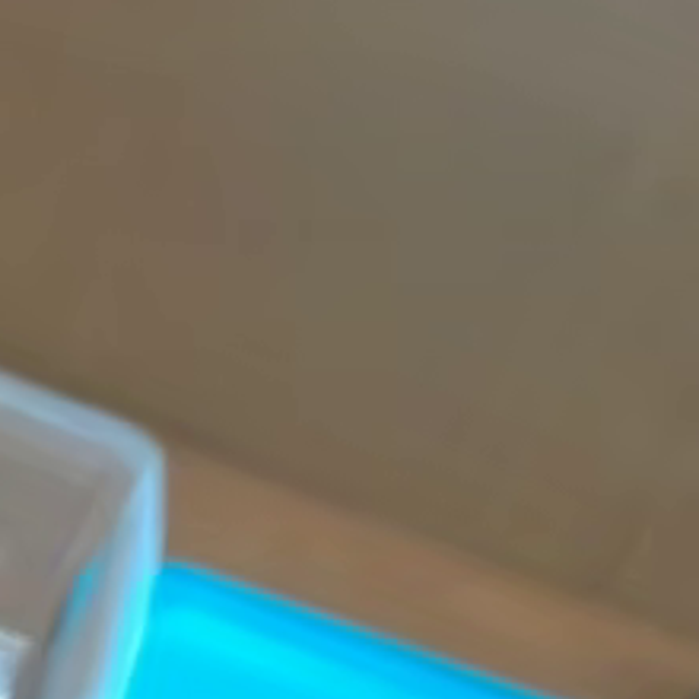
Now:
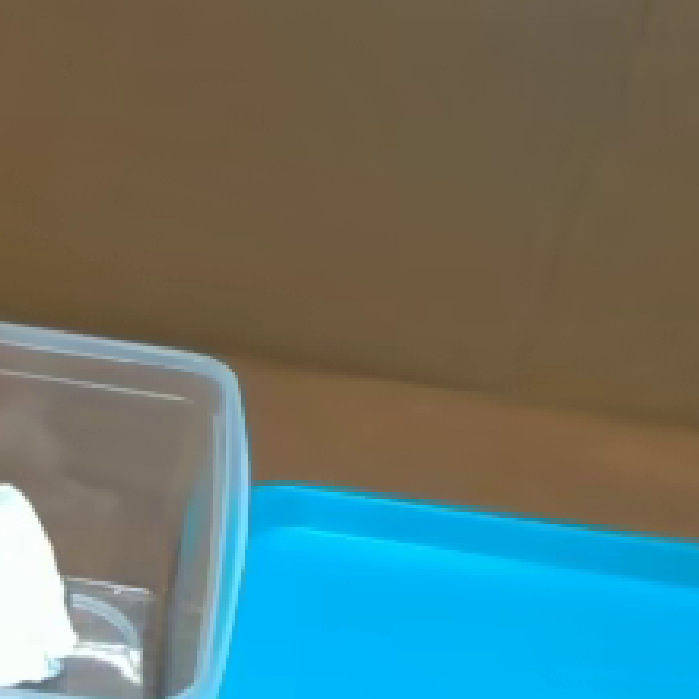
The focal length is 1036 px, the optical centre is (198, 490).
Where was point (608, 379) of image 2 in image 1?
[488, 525]
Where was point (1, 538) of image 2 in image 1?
out of view
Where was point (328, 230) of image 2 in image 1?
[261, 329]
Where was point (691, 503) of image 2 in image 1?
[541, 658]
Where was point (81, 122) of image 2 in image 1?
[48, 171]
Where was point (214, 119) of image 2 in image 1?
[177, 200]
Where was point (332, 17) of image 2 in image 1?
[307, 135]
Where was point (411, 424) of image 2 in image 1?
[301, 529]
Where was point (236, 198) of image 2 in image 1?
[181, 279]
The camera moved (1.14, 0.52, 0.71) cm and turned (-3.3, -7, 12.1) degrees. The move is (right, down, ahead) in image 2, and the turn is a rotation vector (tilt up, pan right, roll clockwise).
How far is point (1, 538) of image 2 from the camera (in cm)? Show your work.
In image 1: out of view, so can't triangulate
Depth by eye: about 34.1 cm
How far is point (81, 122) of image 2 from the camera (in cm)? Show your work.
In image 1: (48, 171)
Lens distortion: small
Corrected for the turn = (48, 171) rotated by (3.3, 7, -12.1) degrees = (103, 136)
Parallax in x = 103 - 81 = 22 px
Pixels from centre = 103 - 198 = -95 px
Depth = (focal length * move right - pixels from centre * move ahead) / parallax = (1036 * 1.14 - (-95) * 0.71) / 22 = (1181.04 - (-67.45)) / 22 = 1248.49 / 22 = 56.7 cm
